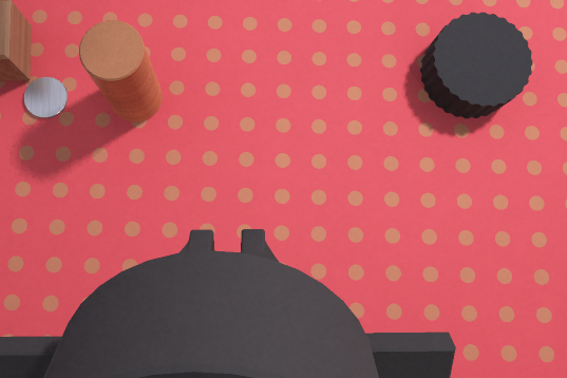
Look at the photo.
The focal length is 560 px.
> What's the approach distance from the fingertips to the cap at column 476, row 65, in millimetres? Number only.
94
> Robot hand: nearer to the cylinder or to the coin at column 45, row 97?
cylinder
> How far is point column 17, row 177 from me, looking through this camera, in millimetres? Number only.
250
